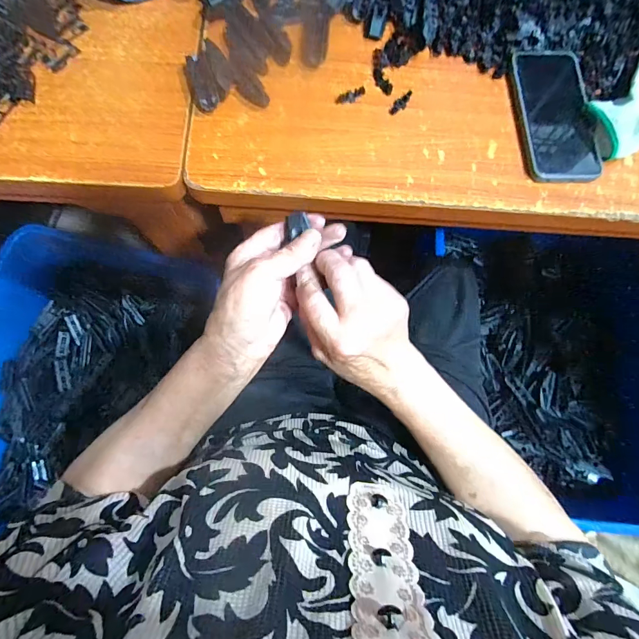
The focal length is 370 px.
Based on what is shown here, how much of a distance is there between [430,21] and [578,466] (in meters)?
0.800

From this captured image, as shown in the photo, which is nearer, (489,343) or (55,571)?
(55,571)

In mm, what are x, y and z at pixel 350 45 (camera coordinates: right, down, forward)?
(37, -325, 441)

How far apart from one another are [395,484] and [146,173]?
381 millimetres

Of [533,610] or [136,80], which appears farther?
[136,80]

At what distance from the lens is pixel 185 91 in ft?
1.348

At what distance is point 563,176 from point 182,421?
45.8cm

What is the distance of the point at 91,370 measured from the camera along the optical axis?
0.735 m

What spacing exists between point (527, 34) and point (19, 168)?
1.914 feet

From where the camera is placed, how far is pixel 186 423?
30.9 centimetres

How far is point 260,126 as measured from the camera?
15.99 inches

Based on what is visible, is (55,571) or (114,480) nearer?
(55,571)

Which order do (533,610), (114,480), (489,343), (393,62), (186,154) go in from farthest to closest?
(489,343) > (393,62) > (186,154) > (114,480) > (533,610)

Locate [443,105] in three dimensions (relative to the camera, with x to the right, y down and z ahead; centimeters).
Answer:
(14.2, -24.7, 43.3)

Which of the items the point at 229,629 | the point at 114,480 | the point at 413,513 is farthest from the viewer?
the point at 114,480

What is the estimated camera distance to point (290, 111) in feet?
1.355

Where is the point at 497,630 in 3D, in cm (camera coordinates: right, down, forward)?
(9.0, 15.7, 19.4)

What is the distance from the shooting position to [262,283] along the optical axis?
0.965ft

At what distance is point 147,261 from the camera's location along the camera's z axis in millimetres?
747

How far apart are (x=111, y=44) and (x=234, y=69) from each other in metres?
0.158

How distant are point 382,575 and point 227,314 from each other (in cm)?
19.6

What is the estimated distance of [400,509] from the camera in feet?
0.838

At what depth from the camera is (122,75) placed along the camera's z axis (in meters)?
0.420
